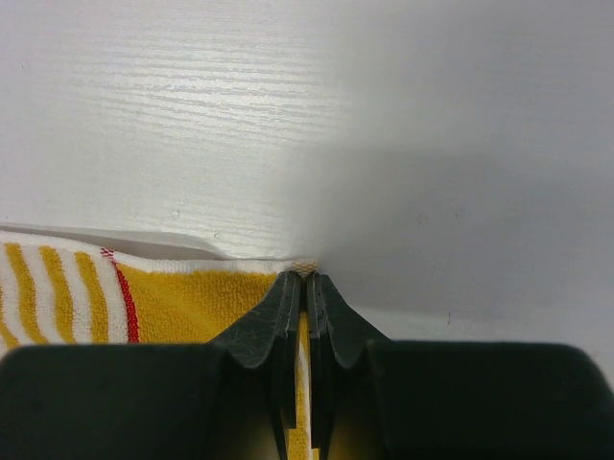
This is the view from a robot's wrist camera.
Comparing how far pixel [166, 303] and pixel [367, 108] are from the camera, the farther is pixel [166, 303].
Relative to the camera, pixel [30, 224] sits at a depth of 15.1 cm.
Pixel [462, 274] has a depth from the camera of 14.2 cm.
